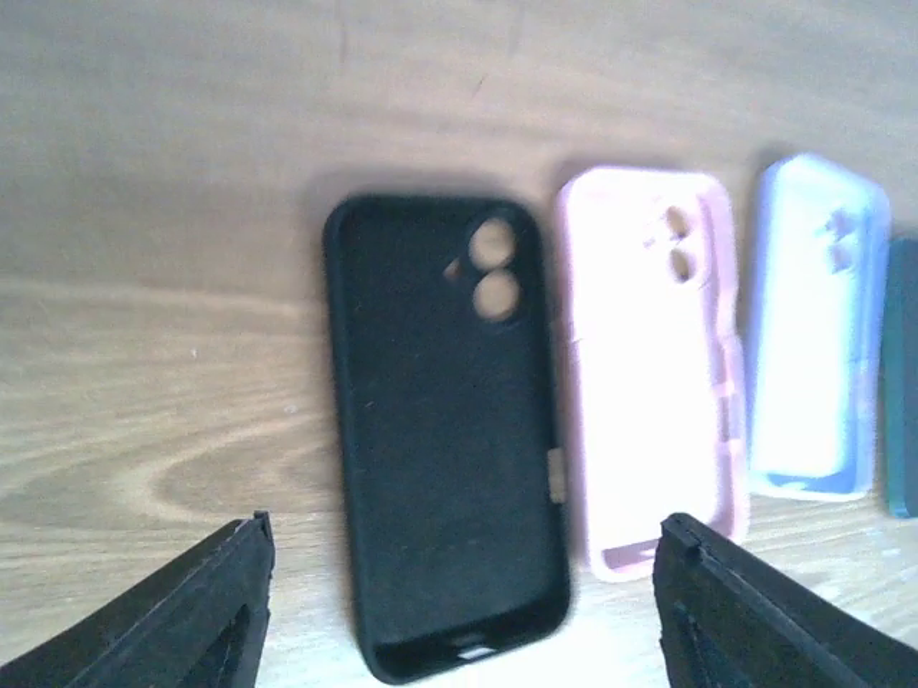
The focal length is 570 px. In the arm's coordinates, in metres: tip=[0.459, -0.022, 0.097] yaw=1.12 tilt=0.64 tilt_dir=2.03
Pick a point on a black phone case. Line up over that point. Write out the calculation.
Black phone case: at (445, 390)
Spot straight below the gripper: (347, 475)
Gap right in the picture ≈ 0.033 m
Gap up in the picture ≈ 0.025 m
Picture right, in the arm's axes = (cos(yaw), sin(yaw)) = (cos(1.12), sin(1.12)) = (0.436, 0.900)
Picture up, in the arm's axes = (-sin(yaw), cos(yaw)) = (-0.900, 0.436)
Move = gap right · picture right + gap up · picture up = 0.033 · (0.436, 0.900) + 0.025 · (-0.900, 0.436) = (-0.008, 0.041) m
New position = tip + move = (0.459, -0.022) + (-0.008, 0.041) = (0.451, 0.019) m
Length of the move = √((-0.008)² + 0.041²) = 0.042 m
Already lined up (within 0.02 m)? 0.042 ≥ 0.02, so no
